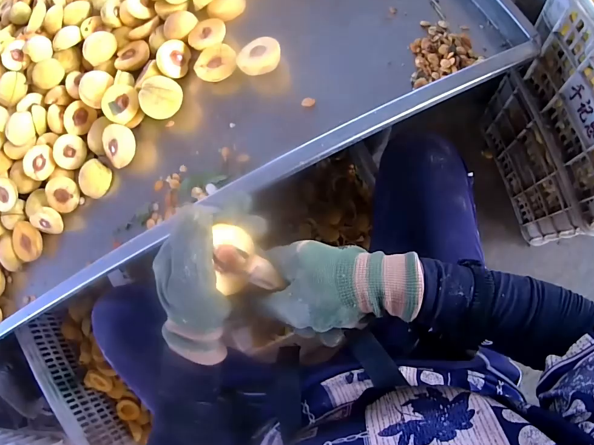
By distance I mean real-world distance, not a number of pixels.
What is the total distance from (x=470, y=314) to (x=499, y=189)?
26.54 inches

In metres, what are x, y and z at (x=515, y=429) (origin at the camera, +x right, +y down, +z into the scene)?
(0.159, 0.141, 0.200)

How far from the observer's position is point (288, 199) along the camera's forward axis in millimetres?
717

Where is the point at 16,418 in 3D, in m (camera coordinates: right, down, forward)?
(-0.929, 0.659, 0.854)

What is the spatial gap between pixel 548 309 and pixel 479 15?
1.463 ft

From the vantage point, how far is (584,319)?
22.8 centimetres

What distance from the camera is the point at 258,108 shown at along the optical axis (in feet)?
1.66

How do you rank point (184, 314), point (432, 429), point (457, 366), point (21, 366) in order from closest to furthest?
point (432, 429) → point (184, 314) → point (457, 366) → point (21, 366)

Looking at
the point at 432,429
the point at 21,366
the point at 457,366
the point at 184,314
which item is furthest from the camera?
the point at 21,366

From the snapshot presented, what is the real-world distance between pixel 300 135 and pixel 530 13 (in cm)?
47.3

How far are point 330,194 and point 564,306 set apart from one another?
52.2 cm

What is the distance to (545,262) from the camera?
758 millimetres

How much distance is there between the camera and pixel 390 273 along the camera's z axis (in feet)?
0.90

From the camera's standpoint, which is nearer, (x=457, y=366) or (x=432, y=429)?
(x=432, y=429)

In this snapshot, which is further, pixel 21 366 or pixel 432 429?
pixel 21 366

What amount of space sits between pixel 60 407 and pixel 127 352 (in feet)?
1.44

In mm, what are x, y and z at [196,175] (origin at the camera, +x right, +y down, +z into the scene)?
(-135, -65, 492)

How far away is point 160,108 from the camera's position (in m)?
0.48

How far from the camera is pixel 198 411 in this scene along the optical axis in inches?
11.09

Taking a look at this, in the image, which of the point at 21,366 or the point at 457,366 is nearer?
the point at 457,366

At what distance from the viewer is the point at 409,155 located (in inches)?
17.51

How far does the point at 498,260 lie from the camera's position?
2.632ft

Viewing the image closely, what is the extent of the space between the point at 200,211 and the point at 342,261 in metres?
0.12
